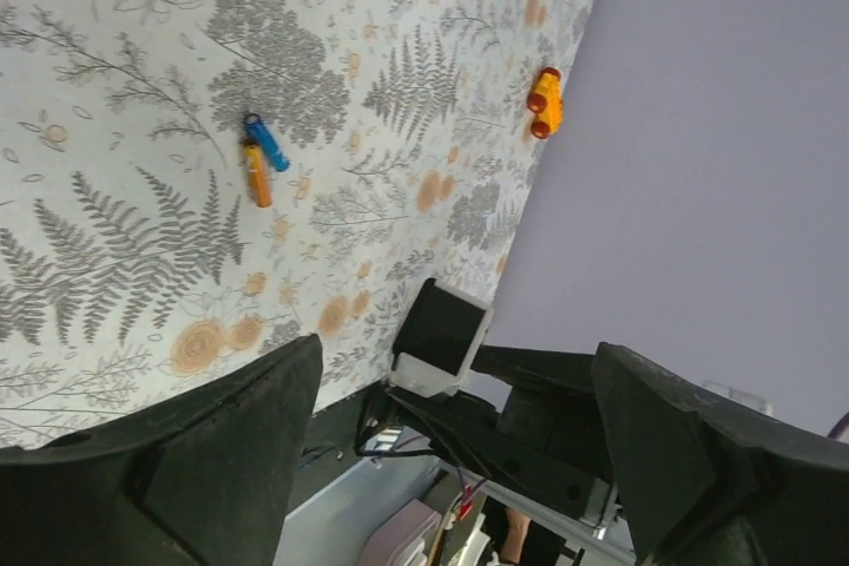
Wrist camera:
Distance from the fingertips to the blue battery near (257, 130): 229 mm.
